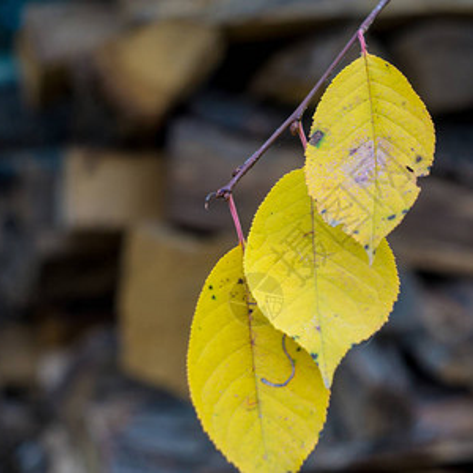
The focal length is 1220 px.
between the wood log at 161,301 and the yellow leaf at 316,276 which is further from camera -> the wood log
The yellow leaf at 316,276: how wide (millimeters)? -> ~46 millimeters
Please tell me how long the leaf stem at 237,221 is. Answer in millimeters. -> ~18 millimeters
